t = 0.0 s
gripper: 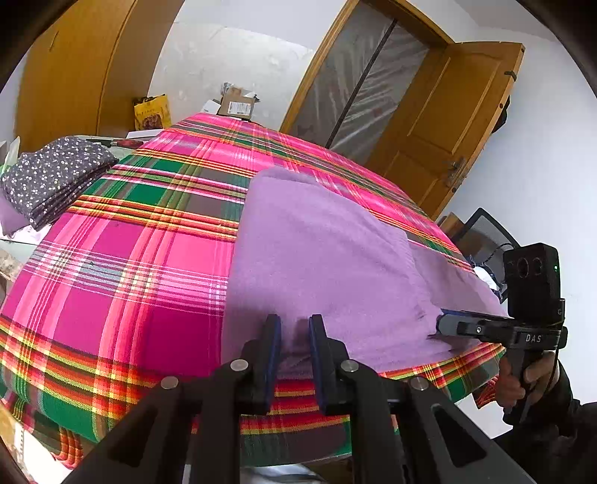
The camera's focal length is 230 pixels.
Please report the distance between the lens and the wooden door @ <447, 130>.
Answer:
36.4 in
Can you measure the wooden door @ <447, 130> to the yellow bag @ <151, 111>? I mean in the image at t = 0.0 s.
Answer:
67.0 in
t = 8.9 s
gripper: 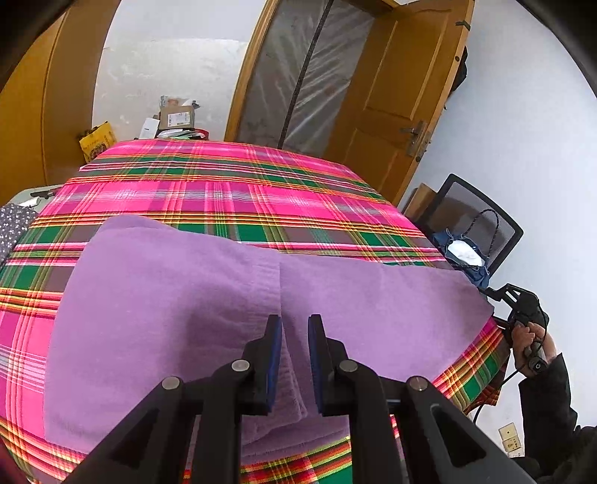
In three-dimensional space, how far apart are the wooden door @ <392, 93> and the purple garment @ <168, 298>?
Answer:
54.5 in
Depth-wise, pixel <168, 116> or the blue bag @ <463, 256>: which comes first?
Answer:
the blue bag @ <463, 256>
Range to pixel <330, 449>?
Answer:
4.8 in
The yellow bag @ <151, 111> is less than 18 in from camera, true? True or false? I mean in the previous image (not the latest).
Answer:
false
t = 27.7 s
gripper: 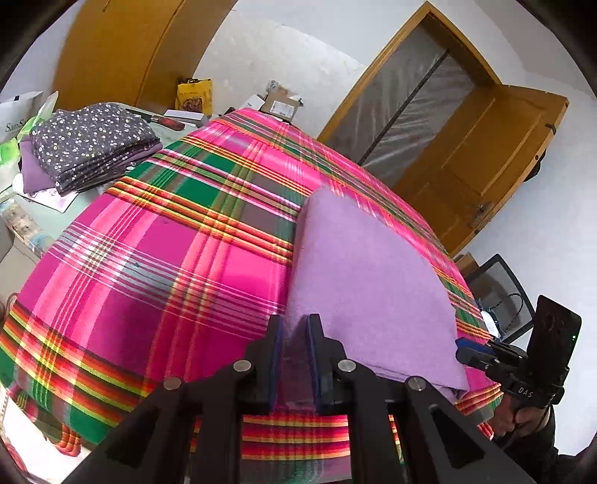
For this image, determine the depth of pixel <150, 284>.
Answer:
4.5 in
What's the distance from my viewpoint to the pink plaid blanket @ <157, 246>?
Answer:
5.2 in
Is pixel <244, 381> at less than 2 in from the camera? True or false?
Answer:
false
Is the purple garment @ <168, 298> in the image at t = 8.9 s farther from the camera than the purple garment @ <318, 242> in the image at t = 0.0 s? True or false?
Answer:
false
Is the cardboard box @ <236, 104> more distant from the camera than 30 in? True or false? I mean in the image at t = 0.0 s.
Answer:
true
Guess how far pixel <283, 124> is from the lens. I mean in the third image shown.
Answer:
22.7 in
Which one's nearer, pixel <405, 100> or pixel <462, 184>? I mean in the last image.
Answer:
pixel <462, 184>
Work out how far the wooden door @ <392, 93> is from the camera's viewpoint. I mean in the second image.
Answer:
36.6 in
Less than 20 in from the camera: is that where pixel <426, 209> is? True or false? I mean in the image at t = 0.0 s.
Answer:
false
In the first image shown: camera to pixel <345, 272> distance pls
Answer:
6.8 in
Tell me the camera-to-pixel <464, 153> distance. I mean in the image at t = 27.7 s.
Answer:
42.4 in
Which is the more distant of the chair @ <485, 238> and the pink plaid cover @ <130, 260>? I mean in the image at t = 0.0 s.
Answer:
the chair
